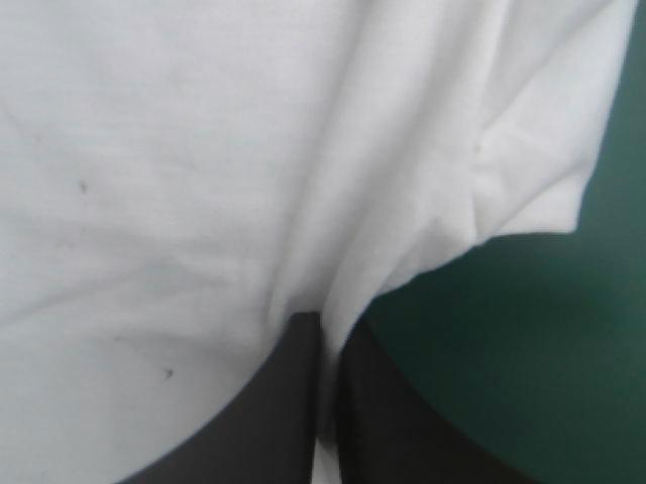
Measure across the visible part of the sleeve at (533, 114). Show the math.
Real size ≈ 2.5 cm
Edge pixels: (483, 101), (603, 133)
Apparent size = √((603 - 483)² + (133 - 101)²) = 124 px
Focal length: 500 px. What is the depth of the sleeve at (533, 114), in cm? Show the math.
Distance = focal length × real size / apparent size = 500 × 2.5 / 124 = 10.1 cm
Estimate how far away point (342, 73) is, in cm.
10.4
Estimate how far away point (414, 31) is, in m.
0.10
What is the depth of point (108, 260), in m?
0.12
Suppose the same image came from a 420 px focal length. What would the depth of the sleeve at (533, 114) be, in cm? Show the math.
Distance = focal length × real size / apparent size = 420 × 2.5 / 124 = 8.5 cm
